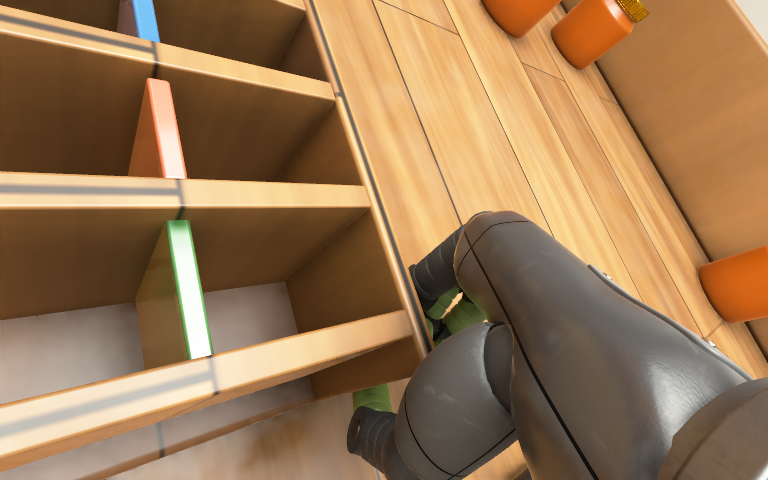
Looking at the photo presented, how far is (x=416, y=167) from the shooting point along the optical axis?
1.043 ft

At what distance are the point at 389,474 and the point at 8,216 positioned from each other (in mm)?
112

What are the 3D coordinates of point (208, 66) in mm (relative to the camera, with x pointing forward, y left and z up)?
(124, 56, 55)

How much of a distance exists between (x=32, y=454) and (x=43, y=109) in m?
0.095

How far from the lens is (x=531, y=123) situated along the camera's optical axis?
1.635 feet

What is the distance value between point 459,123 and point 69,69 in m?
0.333

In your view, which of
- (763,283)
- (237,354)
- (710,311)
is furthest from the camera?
(710,311)

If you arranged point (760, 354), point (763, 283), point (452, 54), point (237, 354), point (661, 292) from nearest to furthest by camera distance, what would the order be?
point (237, 354) → point (452, 54) → point (661, 292) → point (763, 283) → point (760, 354)

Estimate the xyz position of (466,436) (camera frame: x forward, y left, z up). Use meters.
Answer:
(0.095, -0.020, -0.048)

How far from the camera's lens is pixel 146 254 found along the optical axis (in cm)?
11.9

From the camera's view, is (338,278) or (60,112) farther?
(338,278)

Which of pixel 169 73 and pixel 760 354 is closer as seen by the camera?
pixel 169 73

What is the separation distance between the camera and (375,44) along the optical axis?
0.359 metres

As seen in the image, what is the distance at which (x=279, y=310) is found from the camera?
0.191 metres

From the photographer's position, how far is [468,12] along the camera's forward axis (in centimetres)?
53.2

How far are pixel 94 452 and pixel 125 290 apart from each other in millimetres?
55

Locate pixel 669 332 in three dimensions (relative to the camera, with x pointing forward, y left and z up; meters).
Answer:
(0.075, -0.055, -0.018)

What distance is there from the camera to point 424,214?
0.299 m

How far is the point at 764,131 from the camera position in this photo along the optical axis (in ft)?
2.119

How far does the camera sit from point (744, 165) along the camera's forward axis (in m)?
0.667

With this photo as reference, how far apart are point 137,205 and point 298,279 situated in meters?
0.098

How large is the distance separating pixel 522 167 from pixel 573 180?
4.50 inches

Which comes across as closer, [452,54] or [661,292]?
[452,54]
